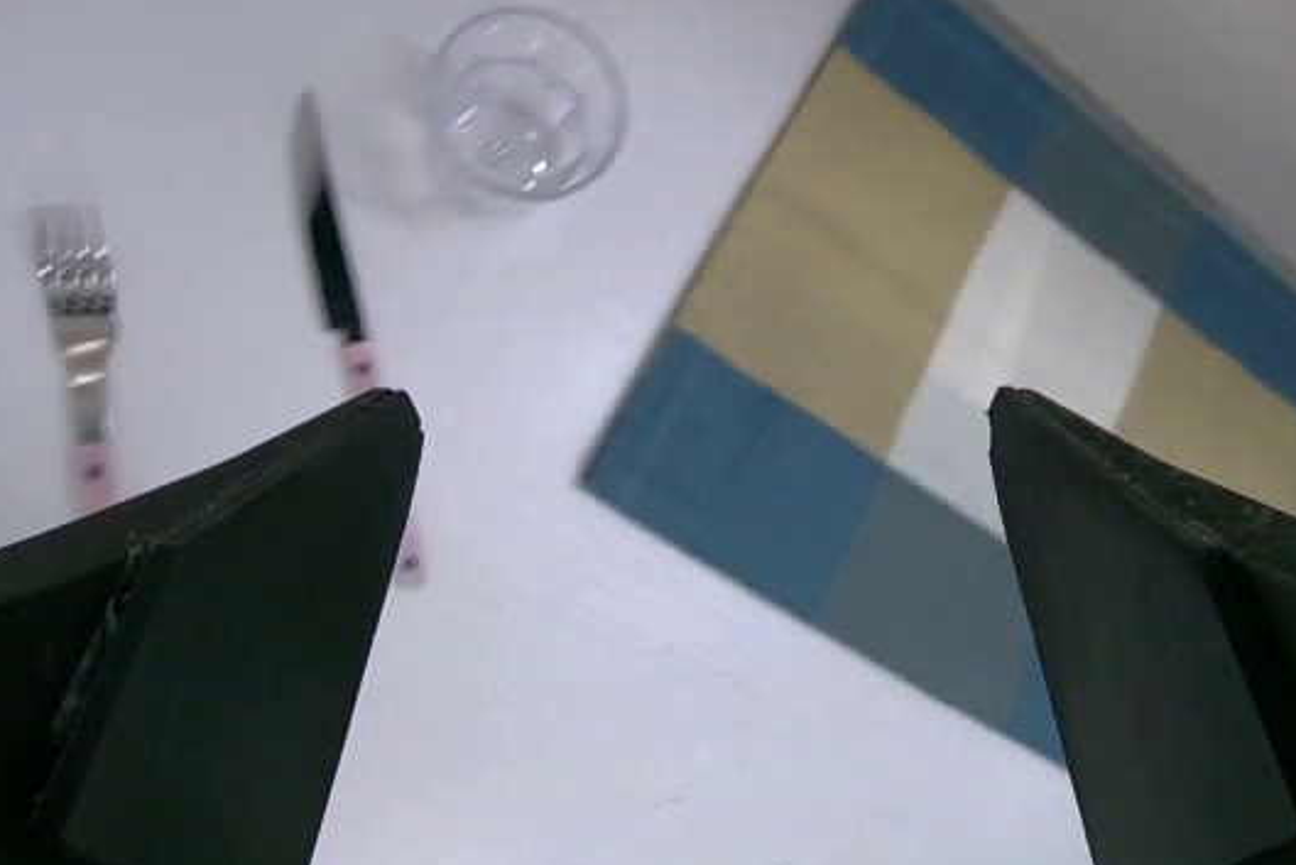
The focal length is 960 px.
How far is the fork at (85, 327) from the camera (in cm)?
40.8
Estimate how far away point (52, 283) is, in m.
0.399
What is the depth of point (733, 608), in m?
0.495
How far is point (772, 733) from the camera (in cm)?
49.5
